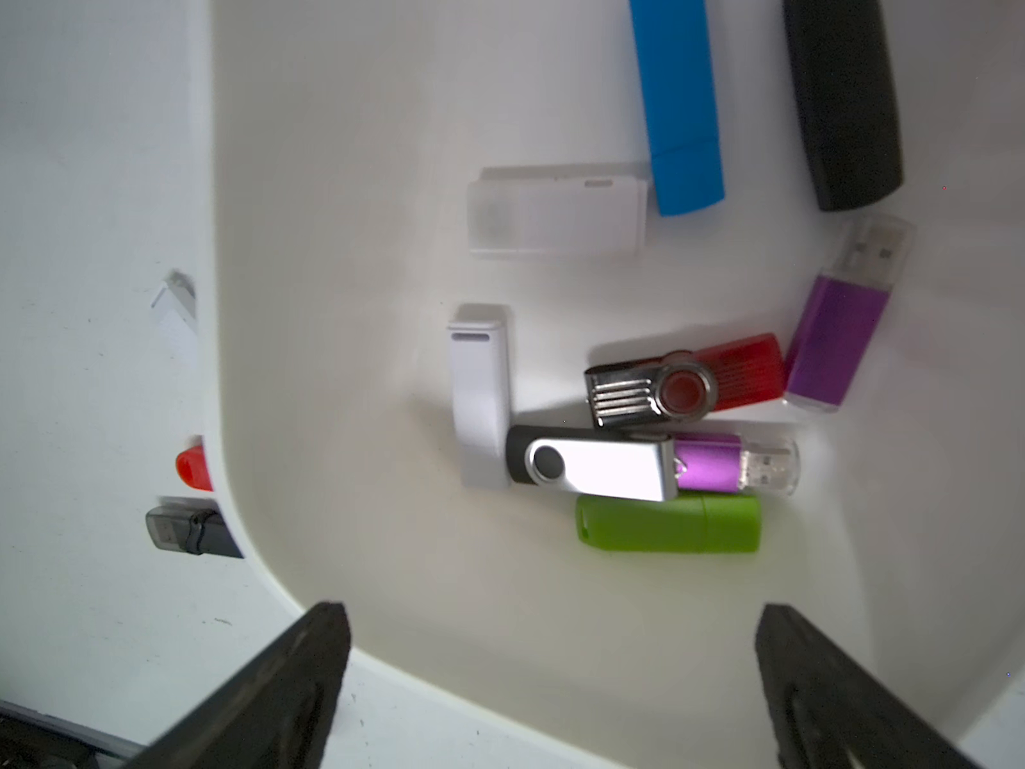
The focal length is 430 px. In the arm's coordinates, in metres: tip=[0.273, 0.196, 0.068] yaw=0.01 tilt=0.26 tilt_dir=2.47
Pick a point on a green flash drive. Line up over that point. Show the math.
Green flash drive: pixel (703, 521)
Spot straight below the gripper: (573, 499)
Gap right in the image ≈ 0.041 m
Gap up in the image ≈ -0.003 m
Image right, in the arm's axes = (cos(yaw), sin(yaw)) = (cos(0.01), sin(0.01)) = (1.000, 0.010)
Image up, in the arm's axes = (-sin(yaw), cos(yaw)) = (-0.010, 1.000)
Move = gap right · image right + gap up · image up = 0.041 · (1.000, 0.010) + (-0.003) · (-0.010, 1.000) = (0.041, -0.003) m
Target = tip + move = (0.273, 0.196) + (0.041, -0.003) = (0.314, 0.193) m
Distance to move = √(0.041² + (-0.003)²) = 0.041 m
Lined up before the move (within 0.02 m)? 0.041 ≥ 0.02, so no
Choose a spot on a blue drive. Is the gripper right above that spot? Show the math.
Blue drive: pixel (669, 54)
Spot straight below the gripper: (573, 499)
Gap right in the image ≈ 0.020 m
Gap up in the image ≈ 0.117 m
Image right, in the arm's axes = (cos(yaw), sin(yaw)) = (cos(0.01), sin(0.01)) = (1.000, 0.010)
Image up, in the arm's axes = (-sin(yaw), cos(yaw)) = (-0.010, 1.000)
Move = gap right · image right + gap up · image up = 0.020 · (1.000, 0.010) + 0.117 · (-0.010, 1.000) = (0.019, 0.117) m
Target = tip + move = (0.273, 0.196) + (0.019, 0.117) = (0.292, 0.313) m
Distance to move = √(0.019² + 0.117²) = 0.119 m
Lined up (within 0.02 m)? 0.119 ≥ 0.02, so no
